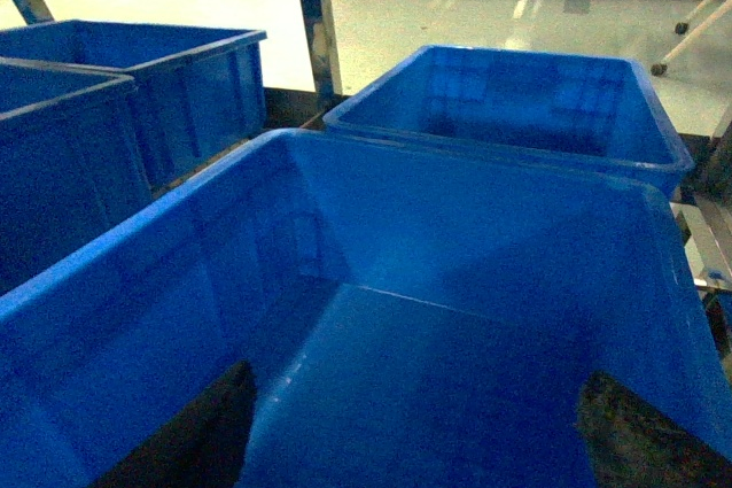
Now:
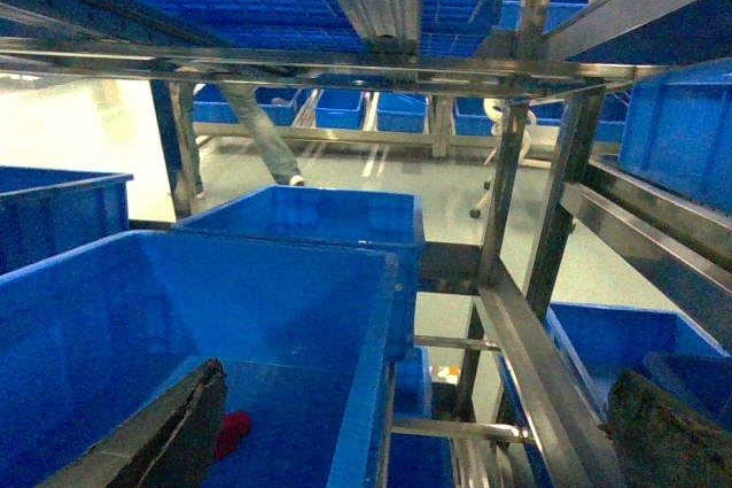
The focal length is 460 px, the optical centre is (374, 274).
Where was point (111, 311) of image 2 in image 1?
[260, 236]
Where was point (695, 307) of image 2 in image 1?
out of view
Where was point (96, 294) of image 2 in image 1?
[243, 220]
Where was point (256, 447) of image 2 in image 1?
[435, 433]
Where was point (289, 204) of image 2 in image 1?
[451, 72]
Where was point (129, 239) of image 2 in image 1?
[275, 143]
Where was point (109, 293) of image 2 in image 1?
[256, 215]
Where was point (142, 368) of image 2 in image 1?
[294, 295]
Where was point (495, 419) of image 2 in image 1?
hidden
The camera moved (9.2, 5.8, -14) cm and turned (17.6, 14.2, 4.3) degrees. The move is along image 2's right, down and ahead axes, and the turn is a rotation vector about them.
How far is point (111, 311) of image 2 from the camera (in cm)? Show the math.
In image 1: (260, 236)
Lens distortion: small
Corrected for the turn = (260, 236) rotated by (-17.6, -14.2, -4.3) degrees = (125, 398)
Disparity in y = 398 − 311 = 87 px
Pixels from centre = 398 − 274 = 124 px
Depth = (focal length × move down − pixels from centre × move ahead) ÷ disparity = (460 × 5.8 − 124 × (-14)) ÷ 87 = (2668 − (-1736)) ÷ 87 = 4404 ÷ 87 = 50.6 cm
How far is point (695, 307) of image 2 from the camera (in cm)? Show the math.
In image 1: out of view, so can't triangulate
Estimated depth ≈ 43.4 cm
